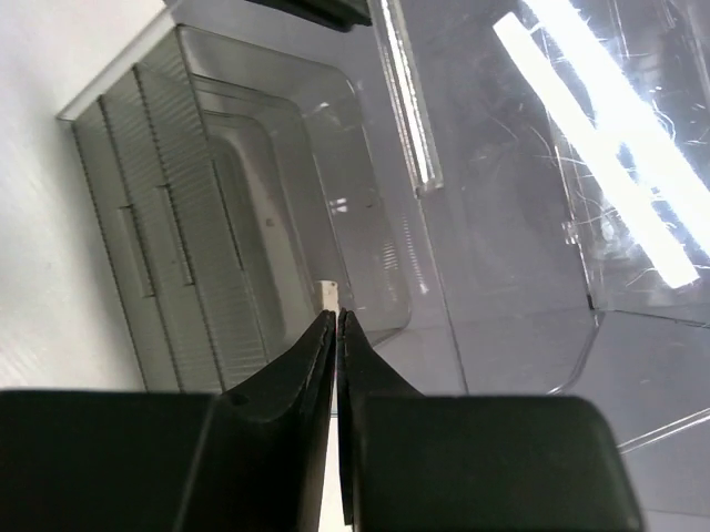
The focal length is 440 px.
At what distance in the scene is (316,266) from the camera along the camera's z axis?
0.468 m

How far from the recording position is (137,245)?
1.062ft

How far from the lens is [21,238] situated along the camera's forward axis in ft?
1.011

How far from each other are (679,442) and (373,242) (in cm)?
39.7

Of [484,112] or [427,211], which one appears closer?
[484,112]

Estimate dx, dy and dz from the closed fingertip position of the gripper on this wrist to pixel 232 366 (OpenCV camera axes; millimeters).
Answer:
(-76, 46, 140)

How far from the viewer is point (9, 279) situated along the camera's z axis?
0.298 m

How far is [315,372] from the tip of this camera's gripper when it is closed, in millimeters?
59

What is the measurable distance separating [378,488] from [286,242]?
0.459 m

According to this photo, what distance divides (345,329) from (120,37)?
1.402ft

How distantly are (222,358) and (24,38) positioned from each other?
29.8cm

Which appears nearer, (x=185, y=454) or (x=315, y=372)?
(x=185, y=454)

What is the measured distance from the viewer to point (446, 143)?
0.352 m

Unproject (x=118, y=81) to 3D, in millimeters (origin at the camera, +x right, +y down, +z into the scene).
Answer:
(-165, -133, 299)

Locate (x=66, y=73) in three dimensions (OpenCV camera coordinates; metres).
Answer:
(-0.240, -0.165, 0.356)

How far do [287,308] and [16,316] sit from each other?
0.245 metres

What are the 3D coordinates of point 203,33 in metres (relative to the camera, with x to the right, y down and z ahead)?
(-0.097, -0.152, 0.274)

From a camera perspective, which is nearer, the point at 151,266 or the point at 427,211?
the point at 151,266

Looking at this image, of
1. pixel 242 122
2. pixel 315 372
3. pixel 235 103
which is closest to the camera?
pixel 315 372

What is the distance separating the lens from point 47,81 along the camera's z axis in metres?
0.343

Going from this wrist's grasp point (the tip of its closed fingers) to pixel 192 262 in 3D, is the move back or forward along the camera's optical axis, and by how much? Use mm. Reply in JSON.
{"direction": "forward", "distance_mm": 142}

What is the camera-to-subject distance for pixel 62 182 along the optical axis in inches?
13.30

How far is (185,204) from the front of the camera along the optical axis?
28.4 centimetres

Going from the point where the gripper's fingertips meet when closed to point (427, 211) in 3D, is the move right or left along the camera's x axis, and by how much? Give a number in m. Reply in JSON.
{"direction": "right", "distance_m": 0.069}

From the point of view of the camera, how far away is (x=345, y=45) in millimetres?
372

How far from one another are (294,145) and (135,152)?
16.8 centimetres

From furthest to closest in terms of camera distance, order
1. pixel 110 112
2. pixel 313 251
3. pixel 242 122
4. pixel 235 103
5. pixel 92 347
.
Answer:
pixel 313 251 → pixel 242 122 → pixel 235 103 → pixel 92 347 → pixel 110 112
